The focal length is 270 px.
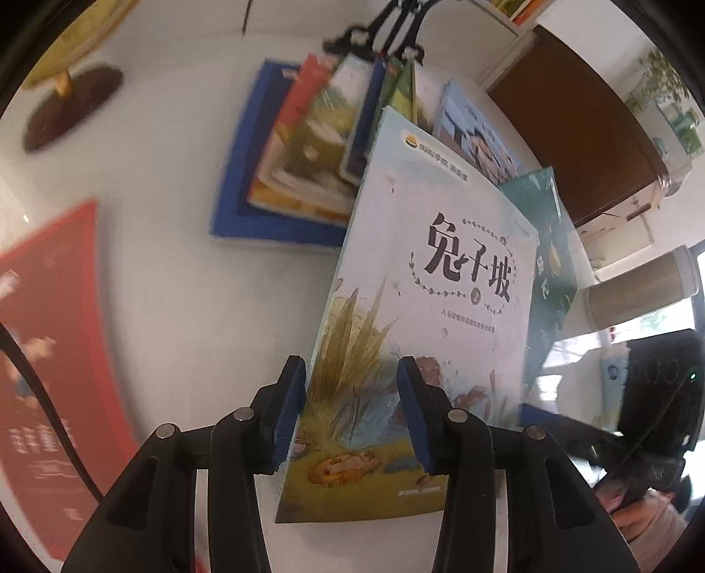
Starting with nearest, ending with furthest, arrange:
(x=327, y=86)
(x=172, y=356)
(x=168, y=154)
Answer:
(x=172, y=356)
(x=168, y=154)
(x=327, y=86)

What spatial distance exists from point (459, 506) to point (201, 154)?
210mm

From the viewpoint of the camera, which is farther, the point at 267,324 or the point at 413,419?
the point at 267,324

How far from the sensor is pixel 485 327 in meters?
0.145

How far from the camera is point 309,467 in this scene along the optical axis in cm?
9.9

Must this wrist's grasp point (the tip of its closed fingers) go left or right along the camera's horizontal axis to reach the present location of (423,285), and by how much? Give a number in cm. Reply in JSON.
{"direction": "right", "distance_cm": 3.5}

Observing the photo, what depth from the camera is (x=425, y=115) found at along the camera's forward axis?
0.534 feet

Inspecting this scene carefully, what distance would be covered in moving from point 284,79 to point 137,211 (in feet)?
0.566

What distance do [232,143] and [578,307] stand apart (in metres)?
0.398

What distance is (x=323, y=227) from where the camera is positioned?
146 mm

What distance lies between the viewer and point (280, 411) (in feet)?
0.242

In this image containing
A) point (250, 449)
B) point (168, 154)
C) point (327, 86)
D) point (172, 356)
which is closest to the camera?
point (250, 449)

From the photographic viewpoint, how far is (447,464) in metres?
0.059

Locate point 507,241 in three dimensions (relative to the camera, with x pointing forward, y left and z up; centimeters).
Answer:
(16.0, -10.7, 3.6)

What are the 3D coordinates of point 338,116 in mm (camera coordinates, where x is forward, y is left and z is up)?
(158, 8, 123)

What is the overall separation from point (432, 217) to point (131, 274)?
160 millimetres

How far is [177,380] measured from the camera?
0.102 m

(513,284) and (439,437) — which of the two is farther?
(513,284)

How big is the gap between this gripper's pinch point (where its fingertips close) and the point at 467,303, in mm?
72

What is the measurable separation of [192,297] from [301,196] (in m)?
0.078

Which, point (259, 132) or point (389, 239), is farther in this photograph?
point (259, 132)

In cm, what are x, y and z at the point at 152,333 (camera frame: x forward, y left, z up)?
(10.4, 9.5, -1.9)

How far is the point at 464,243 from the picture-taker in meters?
0.139

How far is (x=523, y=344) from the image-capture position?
16.7cm

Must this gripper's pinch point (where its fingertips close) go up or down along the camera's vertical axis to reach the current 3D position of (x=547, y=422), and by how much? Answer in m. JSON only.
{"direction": "down", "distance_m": 0.061}

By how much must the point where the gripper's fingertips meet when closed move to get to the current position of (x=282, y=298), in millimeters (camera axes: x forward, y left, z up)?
(3, 34, 33)

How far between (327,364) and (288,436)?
3.5cm
